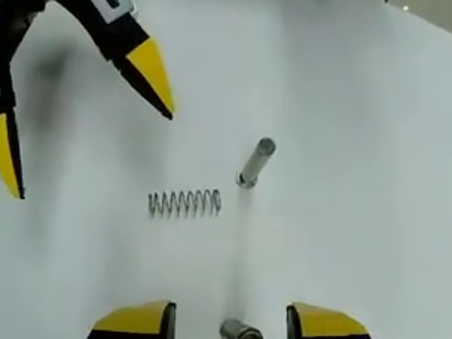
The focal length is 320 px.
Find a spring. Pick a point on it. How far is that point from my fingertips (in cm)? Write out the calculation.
Where the fingertips would meet: at (234, 313), depth ≈ 12.5 cm
Spring: at (204, 201), depth ≈ 23.6 cm
Forward = object depth - fingertip depth = 23.6 - 12.5 = 11.1 cm
Right of the fingertips ≈ -1.9 cm
Down from the fingertips ≈ -3.8 cm
Straight-line distance = √(forward² + right² + down²) = √(11.1² + (-1.9)² + (-3.8)²) = 11.9 cm
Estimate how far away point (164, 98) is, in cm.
18.4
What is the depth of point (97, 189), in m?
0.225
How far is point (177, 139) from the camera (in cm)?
25.2
